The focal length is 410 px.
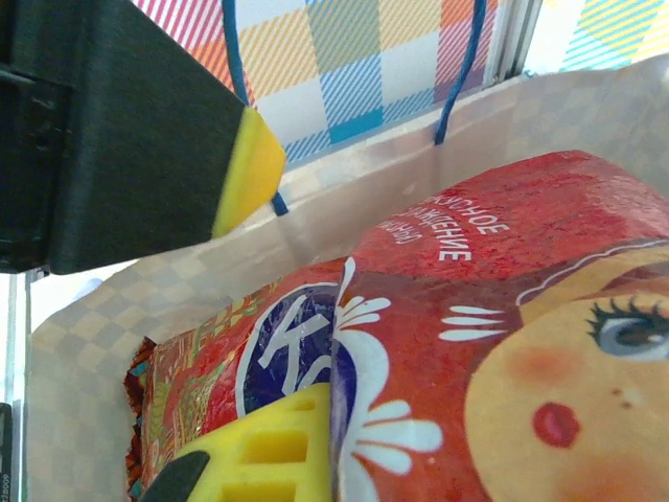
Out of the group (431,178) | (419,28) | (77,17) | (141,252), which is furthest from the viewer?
(419,28)

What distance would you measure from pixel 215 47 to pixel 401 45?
242 millimetres

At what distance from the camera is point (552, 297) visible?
64mm

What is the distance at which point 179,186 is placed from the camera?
96 mm

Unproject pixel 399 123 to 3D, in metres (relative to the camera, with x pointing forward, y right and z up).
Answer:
(0.619, 0.106, 0.194)

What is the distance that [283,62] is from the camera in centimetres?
48.8

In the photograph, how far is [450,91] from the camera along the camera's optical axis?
63.3 centimetres

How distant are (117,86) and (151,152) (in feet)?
0.047

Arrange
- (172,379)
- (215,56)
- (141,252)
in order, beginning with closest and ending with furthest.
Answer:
(141,252) < (172,379) < (215,56)

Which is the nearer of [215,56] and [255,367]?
[255,367]

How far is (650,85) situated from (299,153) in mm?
481

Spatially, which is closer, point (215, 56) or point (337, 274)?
point (337, 274)

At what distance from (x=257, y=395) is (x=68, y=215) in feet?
0.209

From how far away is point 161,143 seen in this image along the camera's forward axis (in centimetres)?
8.9

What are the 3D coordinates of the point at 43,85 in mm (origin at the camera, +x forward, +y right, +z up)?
(78, -55, 32)

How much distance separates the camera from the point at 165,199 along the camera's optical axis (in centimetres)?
9.5

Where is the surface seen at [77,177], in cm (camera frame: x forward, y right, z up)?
(8.3, -5.1, 1.5)

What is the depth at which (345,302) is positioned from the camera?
0.253 ft

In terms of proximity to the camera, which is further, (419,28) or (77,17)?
(419,28)

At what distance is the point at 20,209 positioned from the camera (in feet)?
0.282

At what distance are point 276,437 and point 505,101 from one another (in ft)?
0.549

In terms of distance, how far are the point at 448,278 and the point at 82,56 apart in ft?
0.269

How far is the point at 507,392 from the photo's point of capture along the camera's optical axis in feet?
0.166
